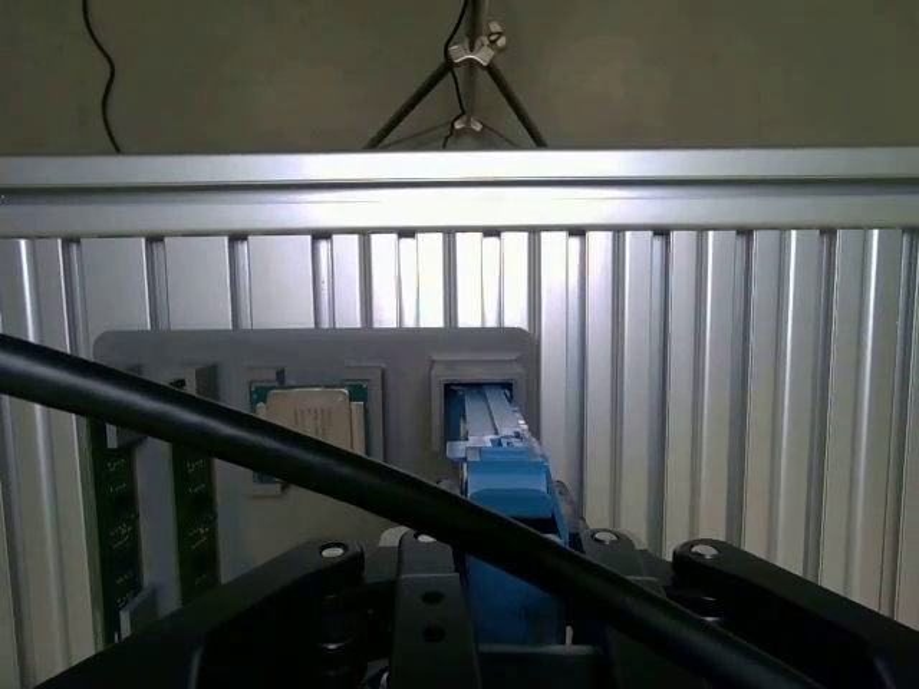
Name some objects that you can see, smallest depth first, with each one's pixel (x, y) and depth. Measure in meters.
gray plastic board: [405, 372], 0.263 m
metal tripod: [483, 43], 0.705 m

